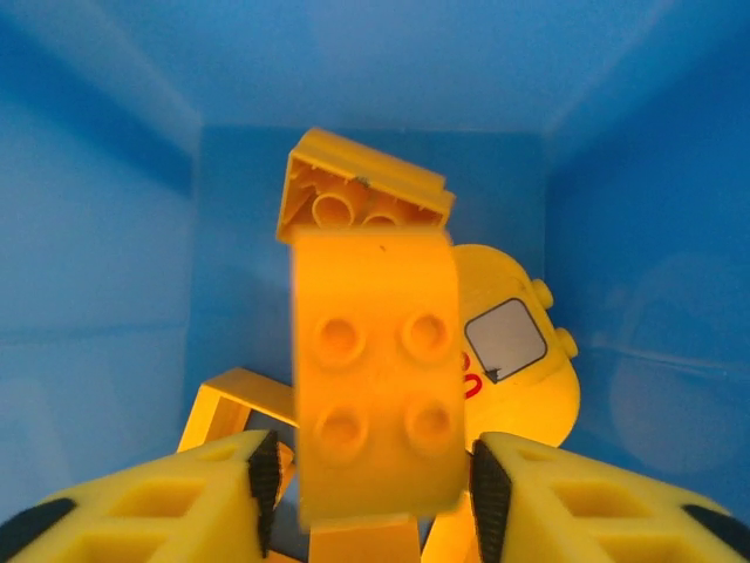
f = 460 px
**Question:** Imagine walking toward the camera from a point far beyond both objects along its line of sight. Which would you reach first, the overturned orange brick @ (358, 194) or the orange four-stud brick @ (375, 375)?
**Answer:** the overturned orange brick

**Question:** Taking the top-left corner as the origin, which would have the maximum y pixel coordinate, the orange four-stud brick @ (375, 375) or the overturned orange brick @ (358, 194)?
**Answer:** the orange four-stud brick

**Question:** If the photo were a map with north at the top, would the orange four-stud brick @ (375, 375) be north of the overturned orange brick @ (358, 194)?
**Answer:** no

